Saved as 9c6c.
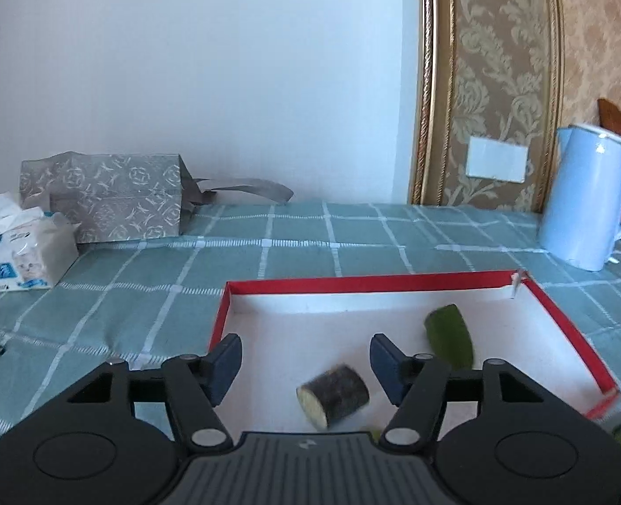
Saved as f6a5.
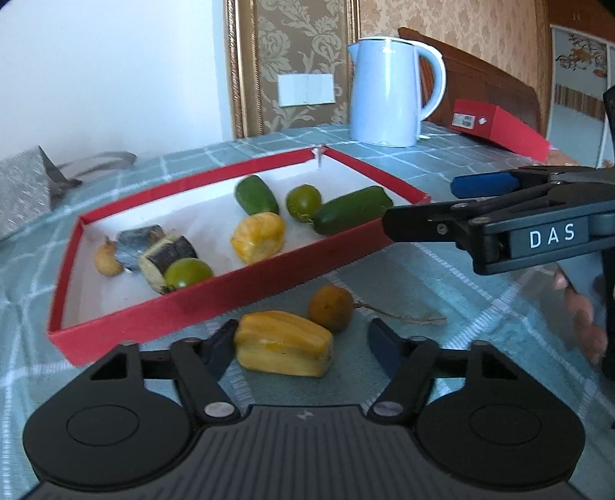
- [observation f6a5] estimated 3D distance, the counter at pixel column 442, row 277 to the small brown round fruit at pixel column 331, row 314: 4.1in
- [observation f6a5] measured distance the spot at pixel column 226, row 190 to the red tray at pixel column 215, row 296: 7.5in
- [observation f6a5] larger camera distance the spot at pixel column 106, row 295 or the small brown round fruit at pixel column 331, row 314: The spot at pixel column 106, row 295
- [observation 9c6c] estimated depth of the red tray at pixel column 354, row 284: 12.0in
